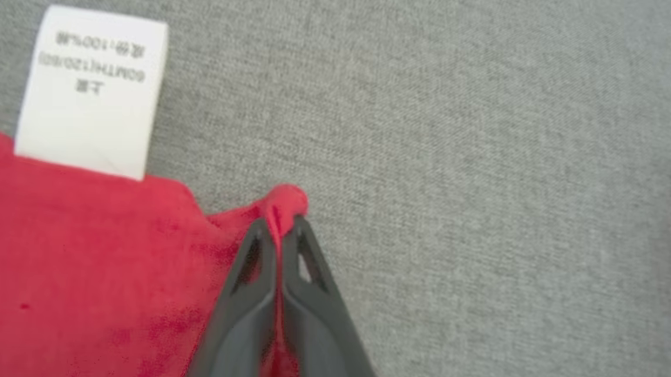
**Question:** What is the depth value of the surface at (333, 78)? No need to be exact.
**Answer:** 13 centimetres.

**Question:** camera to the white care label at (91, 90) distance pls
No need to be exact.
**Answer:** 8 centimetres.

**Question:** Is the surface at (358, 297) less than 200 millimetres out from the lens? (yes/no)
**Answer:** Yes.

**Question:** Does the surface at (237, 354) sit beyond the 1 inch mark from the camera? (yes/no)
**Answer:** Yes.

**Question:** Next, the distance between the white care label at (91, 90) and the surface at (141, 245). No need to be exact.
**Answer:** 3 centimetres.

